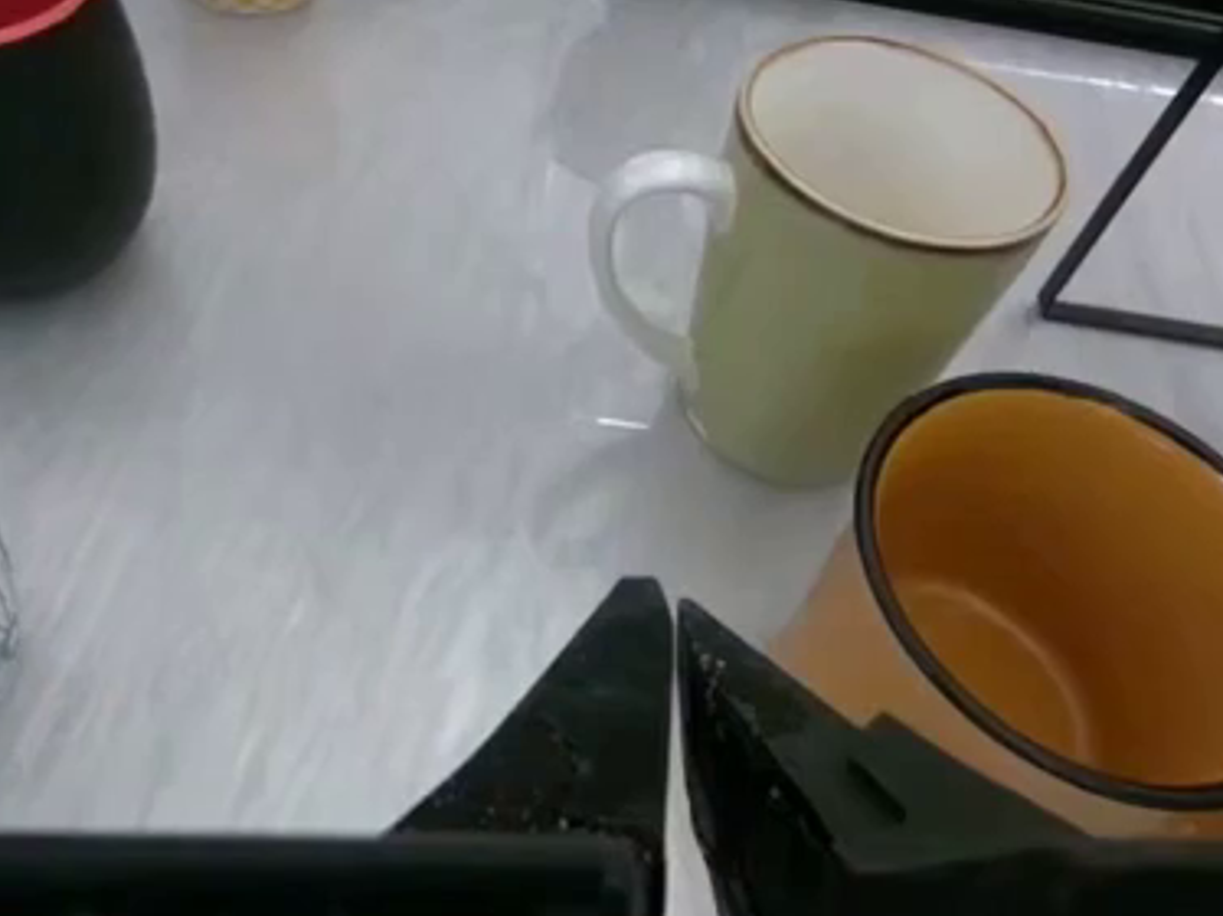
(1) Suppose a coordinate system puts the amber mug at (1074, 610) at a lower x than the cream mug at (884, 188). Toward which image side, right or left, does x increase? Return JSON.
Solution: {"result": "left"}
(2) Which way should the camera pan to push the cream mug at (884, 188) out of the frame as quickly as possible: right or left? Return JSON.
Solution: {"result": "left"}
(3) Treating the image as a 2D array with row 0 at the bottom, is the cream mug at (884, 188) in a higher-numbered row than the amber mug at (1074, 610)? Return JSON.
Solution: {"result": "yes"}
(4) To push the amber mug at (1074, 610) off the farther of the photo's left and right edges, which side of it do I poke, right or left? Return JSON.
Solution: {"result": "right"}
